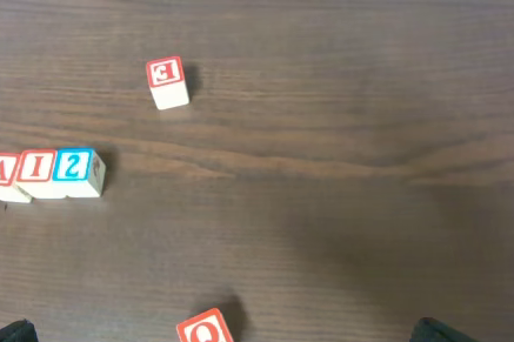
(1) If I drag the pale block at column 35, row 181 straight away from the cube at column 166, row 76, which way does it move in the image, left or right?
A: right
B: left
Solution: B
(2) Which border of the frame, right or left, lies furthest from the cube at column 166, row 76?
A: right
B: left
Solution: A
